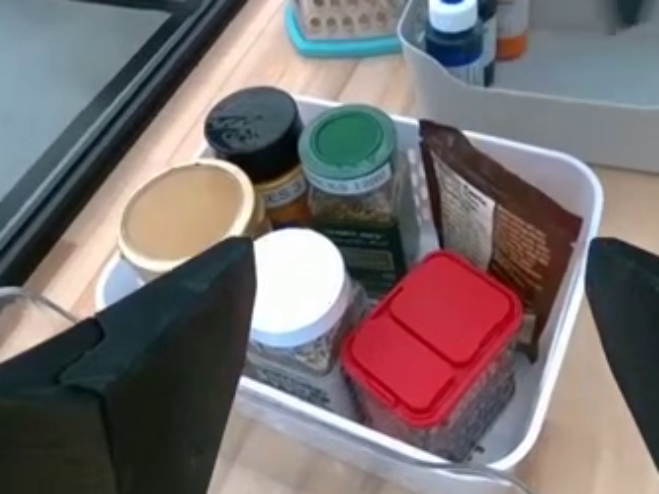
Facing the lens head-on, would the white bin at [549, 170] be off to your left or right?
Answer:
left
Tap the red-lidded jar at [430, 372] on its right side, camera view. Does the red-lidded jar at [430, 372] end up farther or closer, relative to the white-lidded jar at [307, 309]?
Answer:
closer
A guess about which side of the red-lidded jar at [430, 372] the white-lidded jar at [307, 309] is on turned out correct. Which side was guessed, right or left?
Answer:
left
